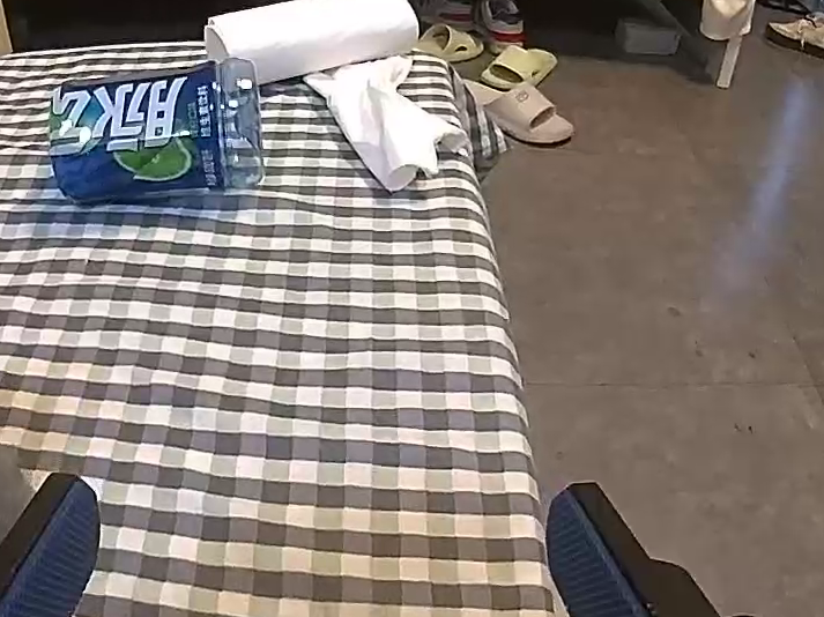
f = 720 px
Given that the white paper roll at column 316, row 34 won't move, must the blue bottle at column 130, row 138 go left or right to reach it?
right
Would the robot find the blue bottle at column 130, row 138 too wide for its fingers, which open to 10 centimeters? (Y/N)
N
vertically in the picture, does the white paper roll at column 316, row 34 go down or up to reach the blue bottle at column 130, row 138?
down
